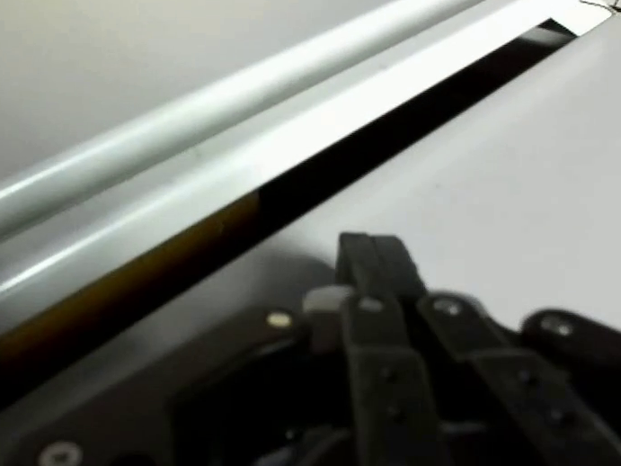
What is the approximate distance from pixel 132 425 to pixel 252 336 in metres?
0.030

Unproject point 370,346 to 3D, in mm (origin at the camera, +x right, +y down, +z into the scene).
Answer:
(10, 20, 117)

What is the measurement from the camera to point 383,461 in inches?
3.28

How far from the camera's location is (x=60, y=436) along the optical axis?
0.282ft

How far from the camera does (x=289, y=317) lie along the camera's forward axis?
12.2 centimetres

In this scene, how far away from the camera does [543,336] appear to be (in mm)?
128

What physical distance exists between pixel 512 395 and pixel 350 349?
26mm

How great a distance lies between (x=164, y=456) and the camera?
8.7 centimetres

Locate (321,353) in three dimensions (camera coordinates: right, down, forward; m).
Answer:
(0.002, 0.022, 0.124)

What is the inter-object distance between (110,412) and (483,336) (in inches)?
2.77

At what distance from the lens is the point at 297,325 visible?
0.120m

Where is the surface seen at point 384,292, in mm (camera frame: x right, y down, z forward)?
(15, 12, 140)

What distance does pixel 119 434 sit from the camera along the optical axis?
0.088m

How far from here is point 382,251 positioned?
0.161m

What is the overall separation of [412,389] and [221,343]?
1.28 inches

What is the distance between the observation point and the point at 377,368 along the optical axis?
0.343 feet
